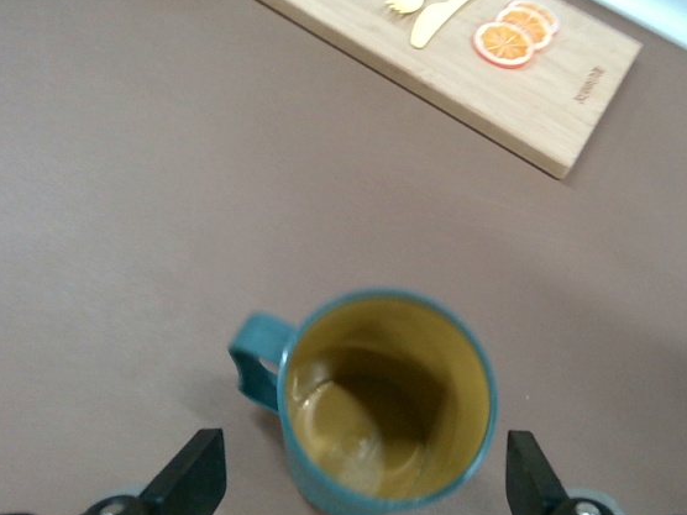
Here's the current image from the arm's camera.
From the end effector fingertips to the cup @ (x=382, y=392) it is 10.1 cm.
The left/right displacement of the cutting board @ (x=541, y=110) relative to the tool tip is 13.6 cm to the right.
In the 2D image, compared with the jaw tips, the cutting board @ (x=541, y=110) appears higher.
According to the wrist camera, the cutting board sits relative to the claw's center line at 18.4 cm up.
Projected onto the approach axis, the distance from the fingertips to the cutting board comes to 26.5 cm.
